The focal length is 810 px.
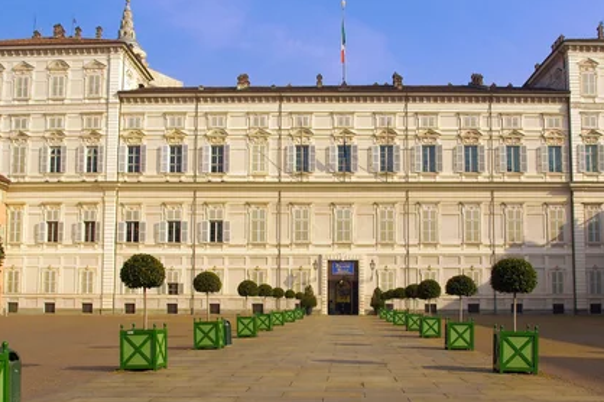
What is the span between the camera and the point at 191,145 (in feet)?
199

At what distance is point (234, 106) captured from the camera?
61.0m

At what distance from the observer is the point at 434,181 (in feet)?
195

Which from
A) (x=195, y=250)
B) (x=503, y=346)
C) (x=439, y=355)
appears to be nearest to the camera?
(x=503, y=346)

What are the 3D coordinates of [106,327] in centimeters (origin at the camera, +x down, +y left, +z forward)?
(638, 987, 4116)

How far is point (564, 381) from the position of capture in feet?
55.3

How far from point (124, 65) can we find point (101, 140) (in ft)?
20.2

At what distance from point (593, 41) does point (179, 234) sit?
111ft

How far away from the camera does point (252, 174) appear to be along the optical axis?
6031 centimetres

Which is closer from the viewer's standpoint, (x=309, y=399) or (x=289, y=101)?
(x=309, y=399)

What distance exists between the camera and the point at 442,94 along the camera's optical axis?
60.2m

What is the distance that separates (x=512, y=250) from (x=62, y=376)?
46.0 meters

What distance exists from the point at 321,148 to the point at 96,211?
56.7ft

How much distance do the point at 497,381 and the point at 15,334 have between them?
2338cm

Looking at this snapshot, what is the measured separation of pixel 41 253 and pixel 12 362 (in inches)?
2027

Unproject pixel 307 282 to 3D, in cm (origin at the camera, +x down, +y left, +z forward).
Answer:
(598, -37, 5943)

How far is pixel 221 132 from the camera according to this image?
60.6 meters

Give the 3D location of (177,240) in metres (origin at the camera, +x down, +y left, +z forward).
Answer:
(2.93, 9.22, 60.07)

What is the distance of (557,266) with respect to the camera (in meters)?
58.7

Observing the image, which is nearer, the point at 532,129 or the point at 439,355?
the point at 439,355

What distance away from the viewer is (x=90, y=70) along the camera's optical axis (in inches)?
2399

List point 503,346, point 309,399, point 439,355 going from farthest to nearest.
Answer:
point 439,355 → point 503,346 → point 309,399

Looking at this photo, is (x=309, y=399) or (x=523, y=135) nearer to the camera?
(x=309, y=399)
